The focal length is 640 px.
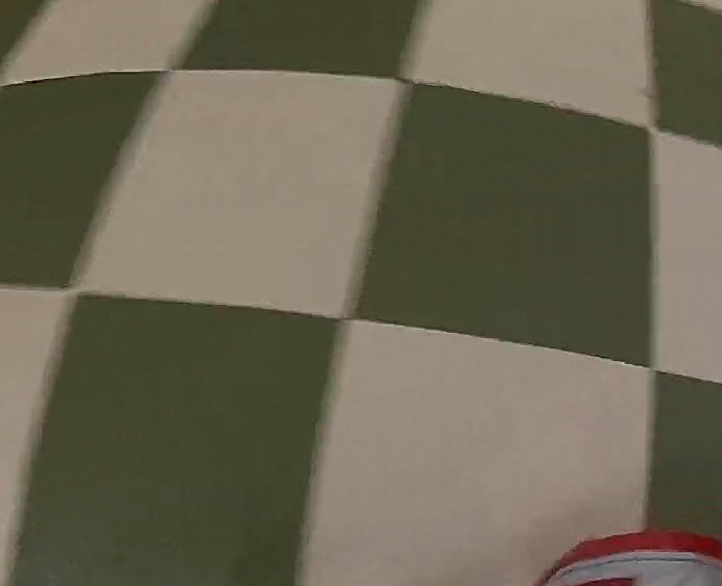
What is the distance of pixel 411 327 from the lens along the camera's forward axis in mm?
172

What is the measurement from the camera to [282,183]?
0.20 metres

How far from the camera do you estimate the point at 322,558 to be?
0.14 metres

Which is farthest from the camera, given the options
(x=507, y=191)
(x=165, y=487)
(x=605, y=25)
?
(x=605, y=25)

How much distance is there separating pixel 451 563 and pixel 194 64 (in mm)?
192

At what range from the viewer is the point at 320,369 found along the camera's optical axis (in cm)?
16.7

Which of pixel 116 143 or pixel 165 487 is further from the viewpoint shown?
pixel 116 143

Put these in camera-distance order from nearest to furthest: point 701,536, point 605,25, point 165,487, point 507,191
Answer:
point 701,536 → point 165,487 → point 507,191 → point 605,25

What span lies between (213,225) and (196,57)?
3.14 inches

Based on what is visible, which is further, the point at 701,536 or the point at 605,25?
the point at 605,25

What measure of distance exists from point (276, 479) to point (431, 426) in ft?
0.14

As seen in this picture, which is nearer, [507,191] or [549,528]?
[549,528]

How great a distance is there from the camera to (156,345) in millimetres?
173

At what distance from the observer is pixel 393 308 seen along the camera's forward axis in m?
0.17

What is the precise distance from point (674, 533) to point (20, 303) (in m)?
0.20

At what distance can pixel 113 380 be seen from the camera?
0.554 ft

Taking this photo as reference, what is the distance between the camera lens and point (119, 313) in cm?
17.8

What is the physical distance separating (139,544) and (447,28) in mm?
201

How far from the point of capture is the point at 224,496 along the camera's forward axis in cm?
15.3

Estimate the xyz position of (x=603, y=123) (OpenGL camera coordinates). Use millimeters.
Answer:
(80, 62, -206)

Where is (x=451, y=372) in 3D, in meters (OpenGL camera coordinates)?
(0.024, -0.021, -0.165)

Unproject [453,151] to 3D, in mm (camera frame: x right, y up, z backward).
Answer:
(28, 45, -199)

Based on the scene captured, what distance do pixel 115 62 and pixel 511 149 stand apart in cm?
15.4
